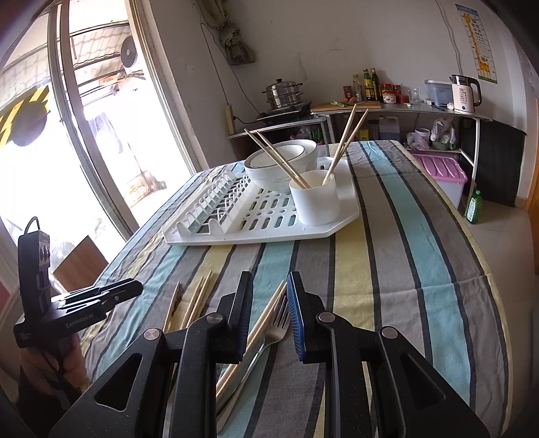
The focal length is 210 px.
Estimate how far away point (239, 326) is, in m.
0.075
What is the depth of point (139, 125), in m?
2.346
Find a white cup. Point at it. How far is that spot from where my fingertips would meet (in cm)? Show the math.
Where the fingertips would meet: pixel (269, 283), depth ~ 12.9 cm
White cup: pixel (317, 204), depth ~ 27.5 cm
Ahead = object depth - fingertip depth = 27.5 - 12.9 = 14.6 cm
Right of the fingertips ~ 6.5 cm
Down from the fingertips ~ -6.6 cm
Total distance = sqrt(ahead**2 + right**2 + down**2) = sqrt(14.6**2 + 6.5**2 + (-6.6)**2) = 17.3 cm
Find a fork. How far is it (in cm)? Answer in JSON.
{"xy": [276, 330], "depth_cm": 19.6}
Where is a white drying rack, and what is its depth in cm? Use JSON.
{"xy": [232, 210], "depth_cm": 38.7}
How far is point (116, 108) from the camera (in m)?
1.957
